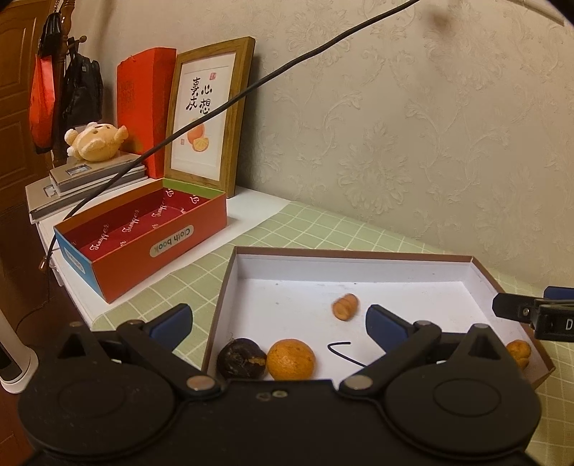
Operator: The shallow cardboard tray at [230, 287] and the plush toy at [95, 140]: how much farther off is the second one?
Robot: 28.9 centimetres
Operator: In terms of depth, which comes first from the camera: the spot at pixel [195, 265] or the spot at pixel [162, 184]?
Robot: The spot at pixel [195, 265]
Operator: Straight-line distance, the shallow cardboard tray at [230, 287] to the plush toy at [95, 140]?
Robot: 62.8 centimetres
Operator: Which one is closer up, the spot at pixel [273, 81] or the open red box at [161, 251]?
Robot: The open red box at [161, 251]
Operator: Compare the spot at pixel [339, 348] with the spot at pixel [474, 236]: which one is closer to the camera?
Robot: The spot at pixel [339, 348]
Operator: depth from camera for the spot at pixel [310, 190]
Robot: 54.1 centimetres
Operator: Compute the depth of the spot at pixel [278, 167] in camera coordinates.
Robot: 56.1 centimetres
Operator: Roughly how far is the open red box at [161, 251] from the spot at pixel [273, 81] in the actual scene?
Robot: 40.3 centimetres
